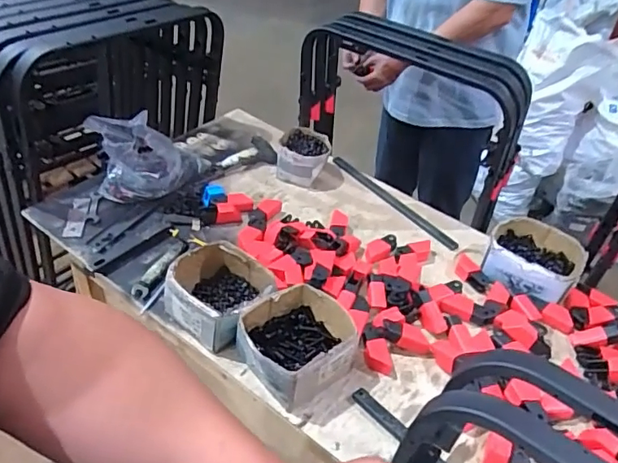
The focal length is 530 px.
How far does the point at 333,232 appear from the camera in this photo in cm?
105.1

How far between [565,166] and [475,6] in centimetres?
145.6

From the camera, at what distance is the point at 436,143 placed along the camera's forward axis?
5.389 feet

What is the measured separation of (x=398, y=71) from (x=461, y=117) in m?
0.243

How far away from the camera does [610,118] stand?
2.388 metres

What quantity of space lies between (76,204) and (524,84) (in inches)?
37.59

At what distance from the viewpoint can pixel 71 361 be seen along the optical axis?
13.33 inches

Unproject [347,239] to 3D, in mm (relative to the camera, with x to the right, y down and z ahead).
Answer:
(77, 15, 1065)

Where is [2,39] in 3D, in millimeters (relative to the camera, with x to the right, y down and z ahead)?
(-595, -372, 1031)

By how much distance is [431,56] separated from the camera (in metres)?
1.158

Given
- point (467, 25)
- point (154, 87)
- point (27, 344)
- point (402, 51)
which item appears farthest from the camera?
point (154, 87)

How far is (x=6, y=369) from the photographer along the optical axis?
13.25 inches

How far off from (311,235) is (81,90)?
180.1 centimetres

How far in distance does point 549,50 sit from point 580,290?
1680 mm

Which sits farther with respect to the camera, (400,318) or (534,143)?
(534,143)

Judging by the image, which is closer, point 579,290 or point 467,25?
point 579,290

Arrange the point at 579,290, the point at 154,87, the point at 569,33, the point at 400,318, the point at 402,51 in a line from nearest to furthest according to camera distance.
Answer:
the point at 400,318
the point at 579,290
the point at 402,51
the point at 154,87
the point at 569,33

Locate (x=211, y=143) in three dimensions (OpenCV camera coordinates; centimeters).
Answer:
(-24.9, -22.4, 135.4)

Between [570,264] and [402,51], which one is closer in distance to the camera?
[570,264]

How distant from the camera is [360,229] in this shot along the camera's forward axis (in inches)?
44.69

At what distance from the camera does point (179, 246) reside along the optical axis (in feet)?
3.350

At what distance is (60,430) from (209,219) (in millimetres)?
761

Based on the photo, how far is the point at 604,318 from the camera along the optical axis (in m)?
0.978
